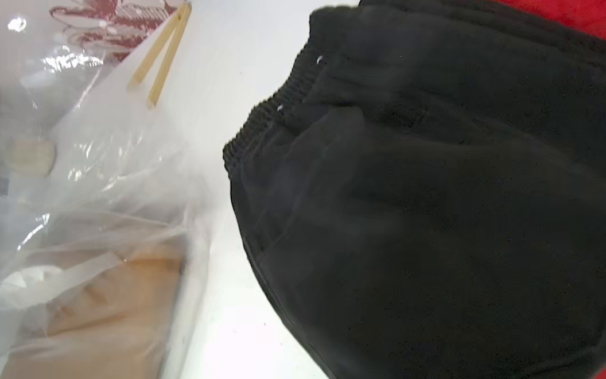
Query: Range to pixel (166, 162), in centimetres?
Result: 49.1 centimeters
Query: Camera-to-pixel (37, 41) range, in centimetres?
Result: 62.5 centimeters
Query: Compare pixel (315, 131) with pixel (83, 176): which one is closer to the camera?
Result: Pixel (315, 131)
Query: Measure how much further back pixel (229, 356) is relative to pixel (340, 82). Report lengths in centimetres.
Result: 6.8 centimeters
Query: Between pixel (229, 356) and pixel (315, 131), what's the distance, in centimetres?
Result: 21.4 centimeters
